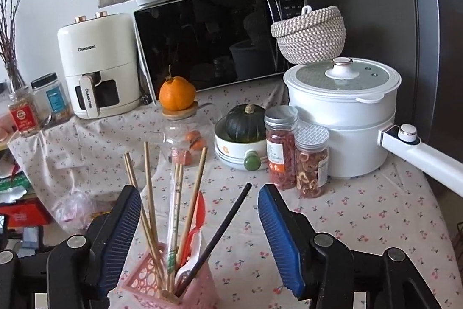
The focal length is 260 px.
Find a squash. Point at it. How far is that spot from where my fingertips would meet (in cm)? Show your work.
Where the fingertips would meet: pixel (203, 196), depth ≈ 12.9 cm
Squash: pixel (176, 94), depth ≈ 54.0 cm
Ahead = object depth - fingertip depth = 54.0 - 12.9 = 41.1 cm
Right of the fingertips ≈ -5.2 cm
Down from the fingertips ≈ -9.8 cm
Straight-line distance = √(ahead² + right² + down²) = √(41.1² + (-5.2)² + (-9.8)²) = 42.6 cm
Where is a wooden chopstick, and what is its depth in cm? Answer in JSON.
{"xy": [197, 184], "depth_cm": 23.8}
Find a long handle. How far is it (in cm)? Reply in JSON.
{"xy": [199, 260], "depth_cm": 21.6}
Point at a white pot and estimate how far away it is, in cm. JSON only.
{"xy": [348, 96], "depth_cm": 35.0}
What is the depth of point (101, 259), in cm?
7.1
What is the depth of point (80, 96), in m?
0.70
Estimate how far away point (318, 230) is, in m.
0.35
